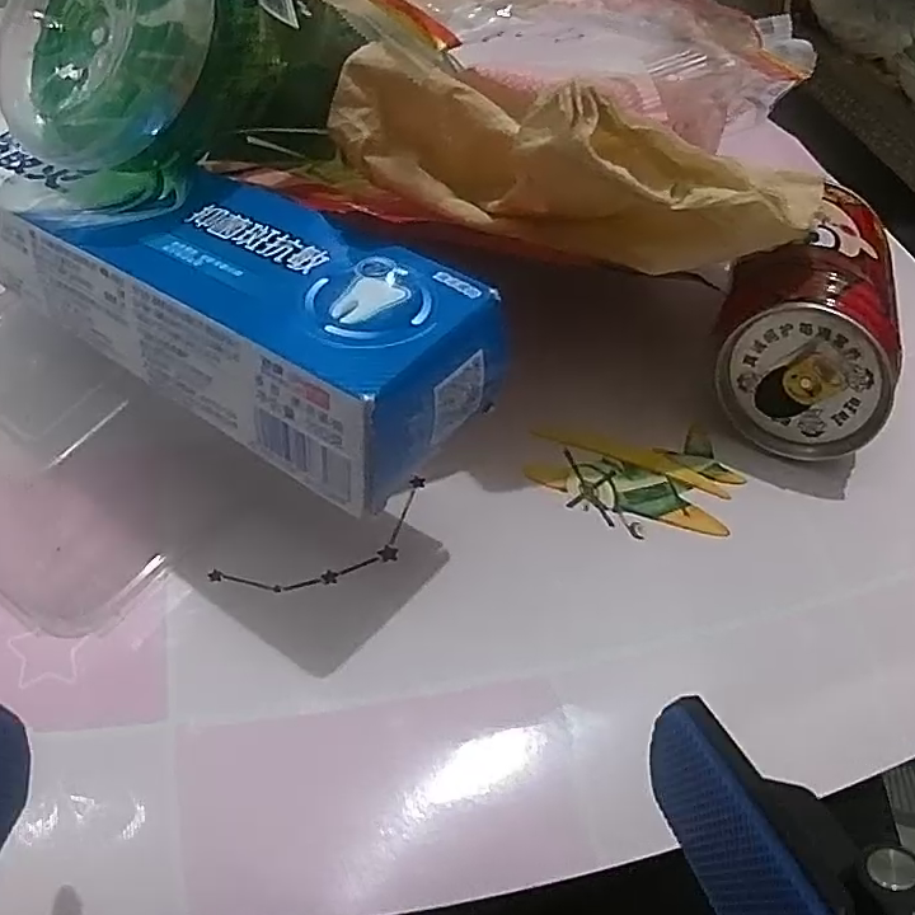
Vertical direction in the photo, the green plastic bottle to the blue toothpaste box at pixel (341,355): down.
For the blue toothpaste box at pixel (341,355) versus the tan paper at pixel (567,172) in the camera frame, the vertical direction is down.
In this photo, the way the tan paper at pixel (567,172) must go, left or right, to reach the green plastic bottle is left.
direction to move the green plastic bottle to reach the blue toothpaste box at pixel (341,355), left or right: right
